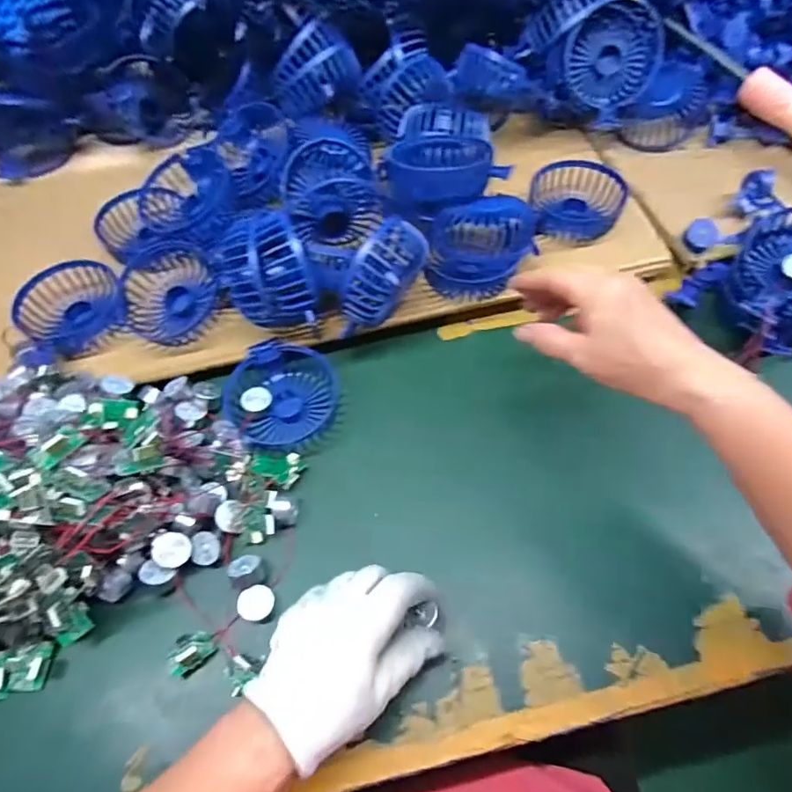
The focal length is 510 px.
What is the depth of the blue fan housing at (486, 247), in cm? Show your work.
Endpoints: (429, 247), (535, 247)
Actual span ≈ 9.4 cm
Span in the image = 535 − 429 = 106 px
Distance = focal length × actual span ÷ span in the image = 510 × 9.4 ÷ 106 = 45.2 cm
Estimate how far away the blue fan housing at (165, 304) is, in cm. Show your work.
Endpoints: (124, 298), (220, 298)
Actual span ≈ 8.5 cm
Span in the image = 220 − 124 = 96 px
Distance = focal length × actual span ÷ span in the image = 510 × 8.5 ÷ 96 = 45.2 cm
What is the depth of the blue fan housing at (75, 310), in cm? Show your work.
Endpoints: (10, 312), (126, 312)
Actual span ≈ 10.2 cm
Span in the image = 126 − 10 = 116 px
Distance = focal length × actual span ÷ span in the image = 510 × 10.2 ÷ 116 = 44.8 cm
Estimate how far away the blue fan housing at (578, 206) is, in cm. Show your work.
Endpoints: (527, 200), (627, 200)
Actual span ≈ 9.6 cm
Span in the image = 627 − 527 = 100 px
Distance = focal length × actual span ÷ span in the image = 510 × 9.6 ÷ 100 = 49.0 cm
